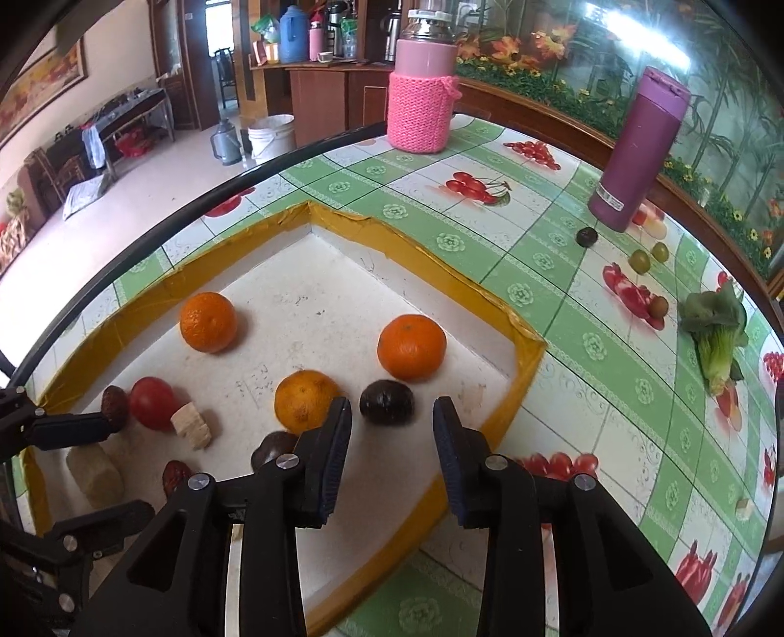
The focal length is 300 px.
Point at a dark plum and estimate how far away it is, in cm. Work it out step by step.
Location: (387, 402)
Endpoints: (359, 403), (414, 403)
Apparent span = 414 − 359 = 55 px
Physical span ≈ 2.6 cm
Depth = focal length × physical span ÷ apparent span = 300 × 2.6 ÷ 55 = 14.2 cm
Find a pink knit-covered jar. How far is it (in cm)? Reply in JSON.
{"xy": [423, 98], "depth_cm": 25.6}
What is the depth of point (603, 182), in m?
0.259
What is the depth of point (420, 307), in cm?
18.2
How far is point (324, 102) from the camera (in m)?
1.102
